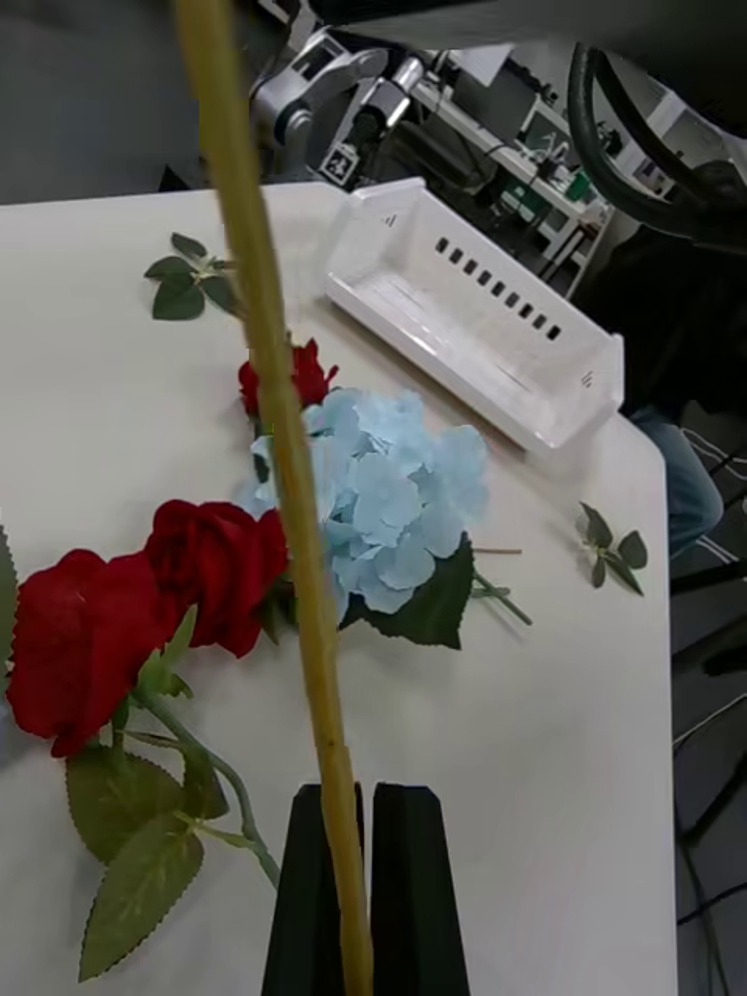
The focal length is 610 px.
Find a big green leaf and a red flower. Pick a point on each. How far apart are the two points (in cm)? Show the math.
Big green leaf: pixel (162, 859), depth ≈ 23.5 cm
Red flower: pixel (226, 562), depth ≈ 31.2 cm
Gap across the image ≈ 10.8 cm
Depth gap = 31.2 - 23.5 = 7.7 cm
Distance = sqrt(gap across the image^2 + depth gap^2) = sqrt(10.8^2 + 7.7^2) = 13.3 cm
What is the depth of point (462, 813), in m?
0.361
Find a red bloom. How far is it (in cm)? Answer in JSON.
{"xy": [310, 382], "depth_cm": 48.5}
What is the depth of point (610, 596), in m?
0.615
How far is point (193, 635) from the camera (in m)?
0.306
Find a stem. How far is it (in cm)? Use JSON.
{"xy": [156, 707], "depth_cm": 26.6}
